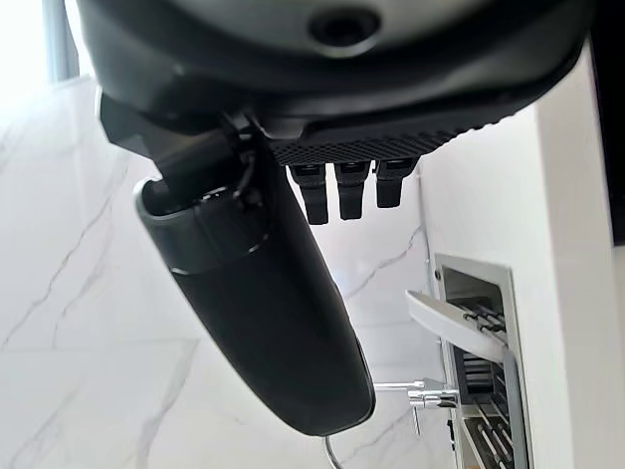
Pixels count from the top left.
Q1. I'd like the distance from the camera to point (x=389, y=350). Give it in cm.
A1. 74.4

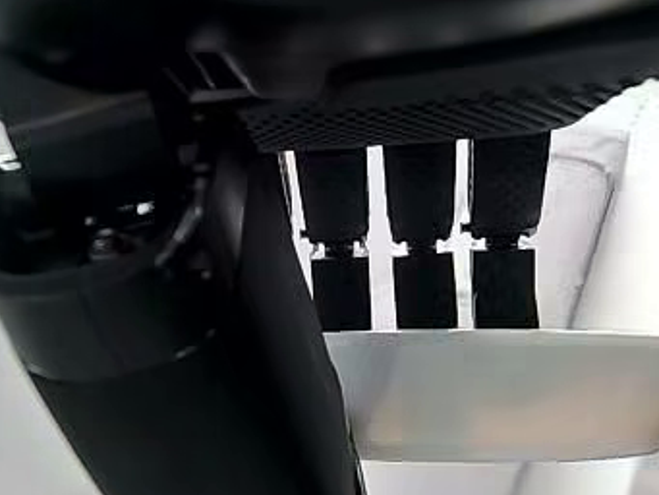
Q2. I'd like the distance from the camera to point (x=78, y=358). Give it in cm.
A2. 6.0

